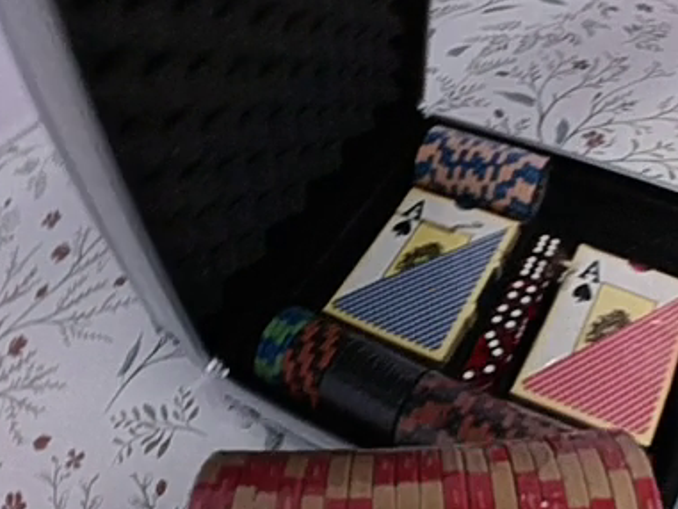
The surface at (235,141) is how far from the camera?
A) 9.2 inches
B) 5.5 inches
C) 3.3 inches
A

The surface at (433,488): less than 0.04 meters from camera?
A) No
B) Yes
A

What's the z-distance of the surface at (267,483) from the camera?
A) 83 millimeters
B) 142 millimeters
A

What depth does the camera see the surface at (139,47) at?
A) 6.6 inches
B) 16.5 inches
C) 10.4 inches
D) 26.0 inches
A

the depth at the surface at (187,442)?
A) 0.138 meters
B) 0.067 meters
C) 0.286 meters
C

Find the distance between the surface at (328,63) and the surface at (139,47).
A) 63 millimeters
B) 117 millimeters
B

